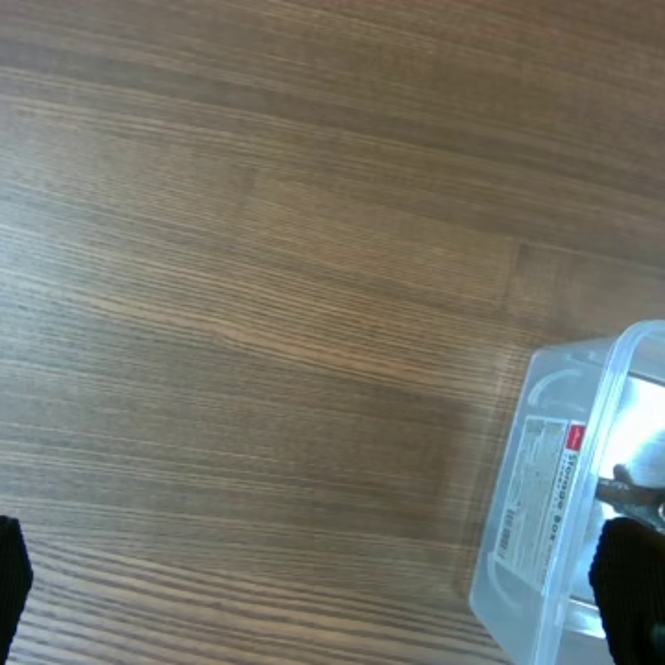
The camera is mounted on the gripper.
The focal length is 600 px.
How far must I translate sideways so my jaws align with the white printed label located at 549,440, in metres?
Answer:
Right by 0.118 metres.
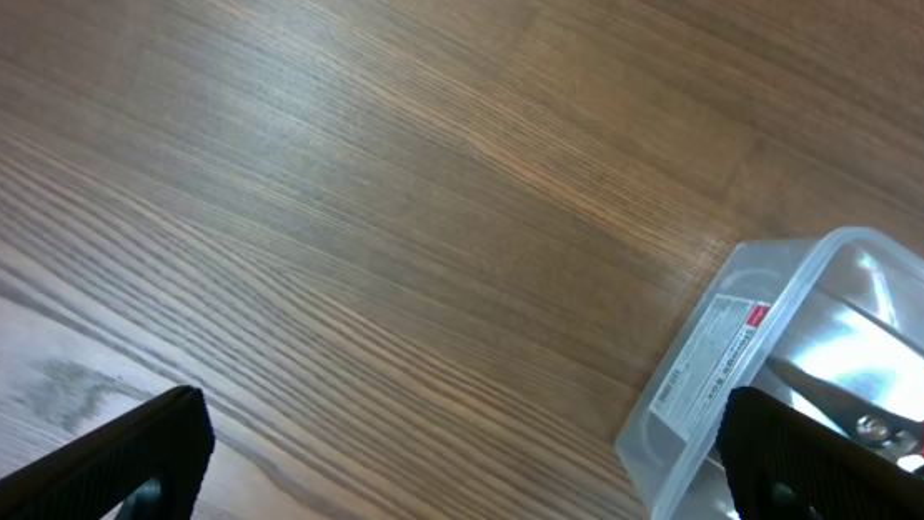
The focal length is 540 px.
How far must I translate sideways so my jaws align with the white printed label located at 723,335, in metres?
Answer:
Right by 0.134 metres.
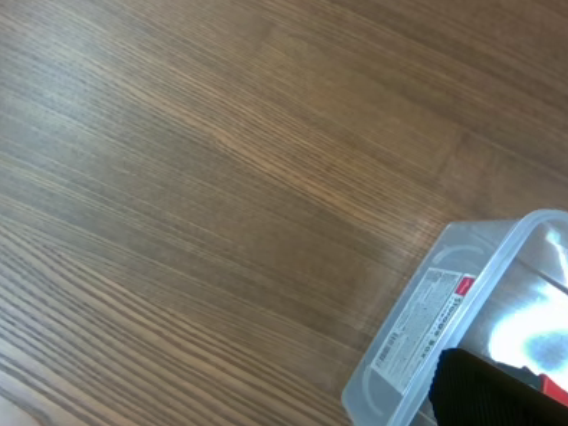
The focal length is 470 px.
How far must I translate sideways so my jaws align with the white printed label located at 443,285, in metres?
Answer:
Right by 0.144 metres.
